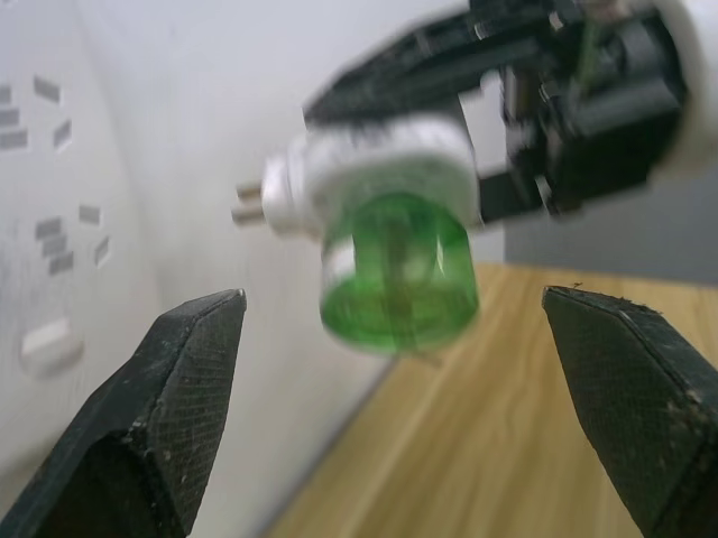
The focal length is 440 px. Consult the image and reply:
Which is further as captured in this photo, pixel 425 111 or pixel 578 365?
pixel 425 111

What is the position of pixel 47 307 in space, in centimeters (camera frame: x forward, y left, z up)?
(15.5, 11.2, -1.4)

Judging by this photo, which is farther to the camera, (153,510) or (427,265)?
(427,265)

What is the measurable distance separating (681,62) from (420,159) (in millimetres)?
76

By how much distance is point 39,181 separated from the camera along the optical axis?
0.15 m

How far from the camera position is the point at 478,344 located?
0.45 m

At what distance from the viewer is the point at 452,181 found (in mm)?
124

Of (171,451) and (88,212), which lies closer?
(171,451)

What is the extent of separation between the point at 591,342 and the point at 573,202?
0.08m

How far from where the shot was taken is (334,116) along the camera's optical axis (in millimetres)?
123

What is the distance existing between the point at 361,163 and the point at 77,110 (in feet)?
0.35

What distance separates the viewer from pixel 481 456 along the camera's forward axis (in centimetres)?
33.1

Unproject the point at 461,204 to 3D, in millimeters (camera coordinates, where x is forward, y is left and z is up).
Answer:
(131, -30, 19)

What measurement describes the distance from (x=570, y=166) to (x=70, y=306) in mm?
179

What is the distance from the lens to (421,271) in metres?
0.12

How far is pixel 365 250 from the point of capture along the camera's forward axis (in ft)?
0.39

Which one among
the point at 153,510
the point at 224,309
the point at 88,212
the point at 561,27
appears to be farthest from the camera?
the point at 88,212

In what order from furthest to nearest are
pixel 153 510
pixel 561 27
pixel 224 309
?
pixel 561 27, pixel 224 309, pixel 153 510

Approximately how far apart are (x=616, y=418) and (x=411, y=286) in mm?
56

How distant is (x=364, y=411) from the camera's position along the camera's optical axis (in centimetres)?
39.1

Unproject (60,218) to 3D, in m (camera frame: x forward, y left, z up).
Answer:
(0.154, 0.106, 0.018)

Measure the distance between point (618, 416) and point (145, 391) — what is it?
75mm

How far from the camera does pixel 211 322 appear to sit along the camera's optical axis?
8.1cm
